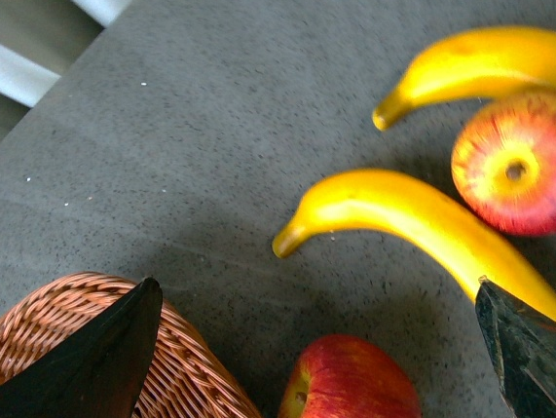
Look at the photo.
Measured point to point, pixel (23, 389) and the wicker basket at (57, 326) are 26.1cm apart.
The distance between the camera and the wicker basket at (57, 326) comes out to 28.7cm.
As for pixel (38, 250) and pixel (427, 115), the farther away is pixel (38, 250).
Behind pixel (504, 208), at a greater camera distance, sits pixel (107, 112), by 21.6cm.
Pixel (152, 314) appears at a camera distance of 9.4cm.
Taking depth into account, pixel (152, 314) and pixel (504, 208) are 17.5cm apart.
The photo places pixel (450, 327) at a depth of 23.2cm.
